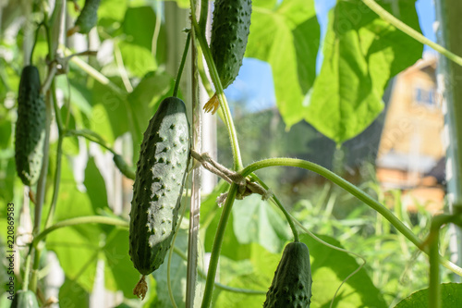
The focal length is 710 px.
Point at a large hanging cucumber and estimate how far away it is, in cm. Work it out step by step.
Position in the image: (159, 186)
Opposite edges: (140, 295), (174, 97)
Span in pixels = √((174 − 140)² + (295 − 97)²) = 201 px
Actual span ≈ 12.3 cm
Depth = focal length × actual span / span in pixels = 710 × 12.3 / 201 = 43.4 cm
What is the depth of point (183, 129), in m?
0.451
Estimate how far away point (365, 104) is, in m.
0.654
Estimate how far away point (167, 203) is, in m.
0.438
